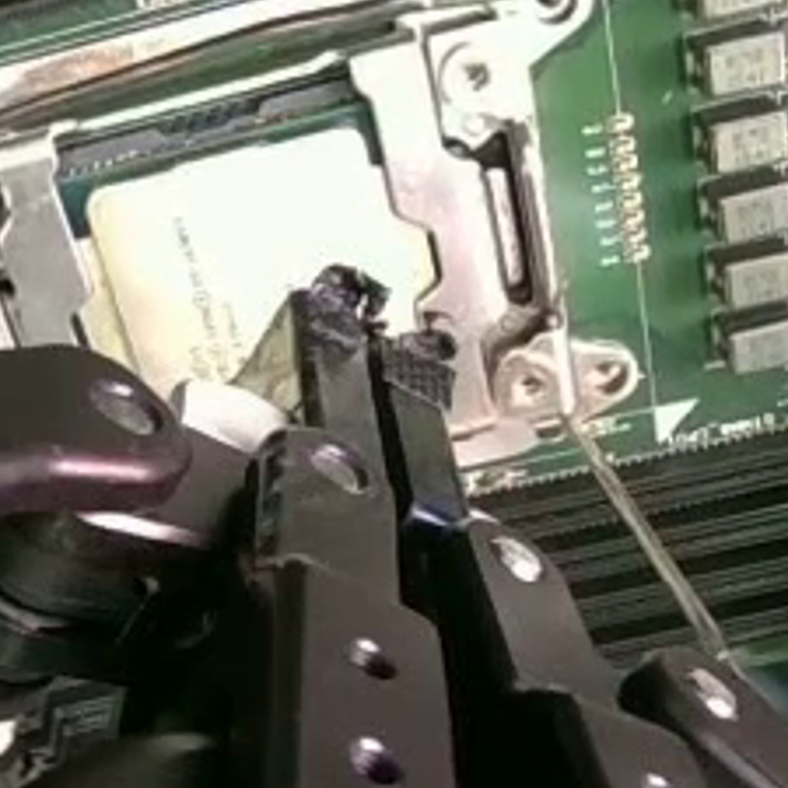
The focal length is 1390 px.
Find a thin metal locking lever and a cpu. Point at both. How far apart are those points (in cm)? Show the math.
Thin metal locking lever: pixel (639, 523), depth: about 19.0 cm
Cpu: pixel (229, 243), depth: about 18.6 cm
Difference in the image plane: about 6.8 cm
Depth difference = 19.0 - 18.6 = 0.4 cm
Distance = sqrt(difference in the image plane^2 + depth difference^2) = sqrt(6.8^2 + 0.4^2) = 6.8 cm
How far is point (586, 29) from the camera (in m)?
0.18
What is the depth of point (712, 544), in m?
0.22
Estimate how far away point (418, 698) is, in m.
0.09
